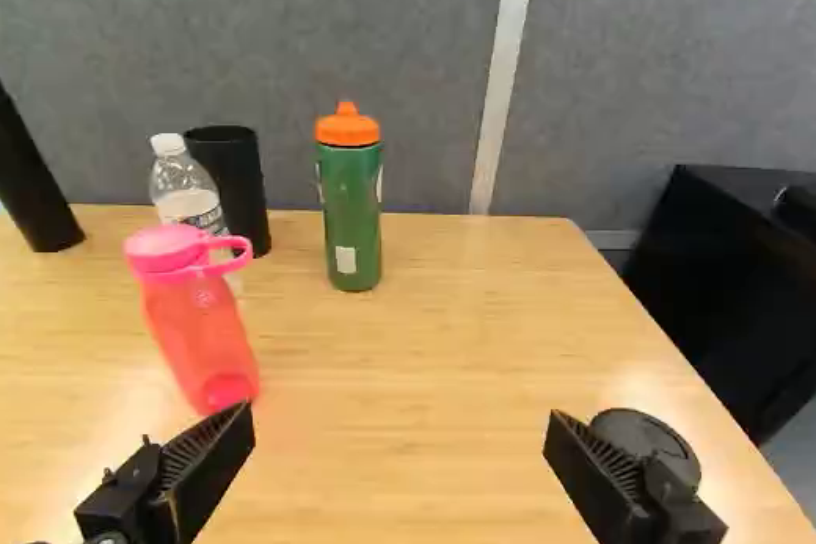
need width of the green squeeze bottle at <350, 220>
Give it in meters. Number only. 0.069
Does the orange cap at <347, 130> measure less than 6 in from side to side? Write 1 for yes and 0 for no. 1
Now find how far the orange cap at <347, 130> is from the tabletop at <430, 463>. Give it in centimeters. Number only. 33.7
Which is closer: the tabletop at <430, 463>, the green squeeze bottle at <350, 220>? tabletop
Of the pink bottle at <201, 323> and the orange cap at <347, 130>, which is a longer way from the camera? orange cap
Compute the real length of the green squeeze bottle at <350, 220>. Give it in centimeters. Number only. 21.5
